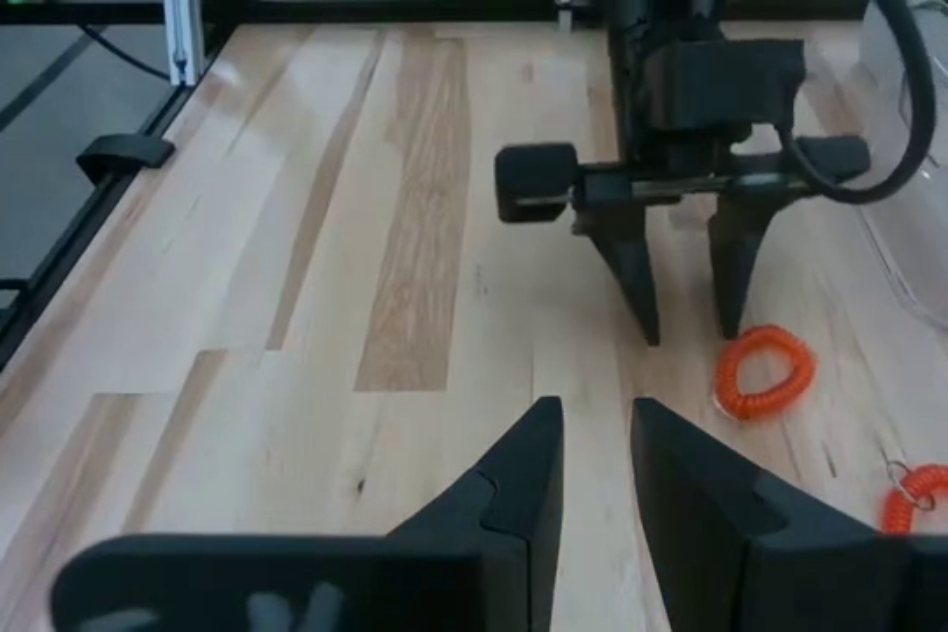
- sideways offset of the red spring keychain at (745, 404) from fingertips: right 85 millimetres
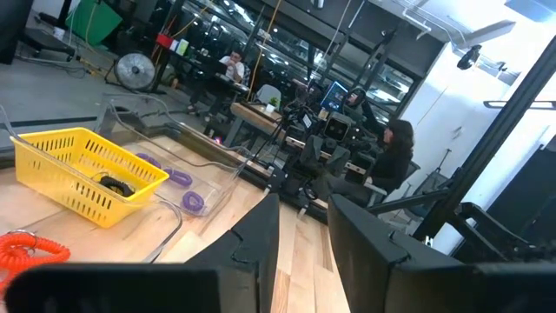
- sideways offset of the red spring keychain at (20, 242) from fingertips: left 246 millimetres
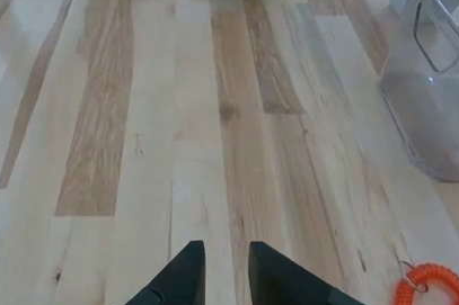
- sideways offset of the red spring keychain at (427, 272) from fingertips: right 152 millimetres
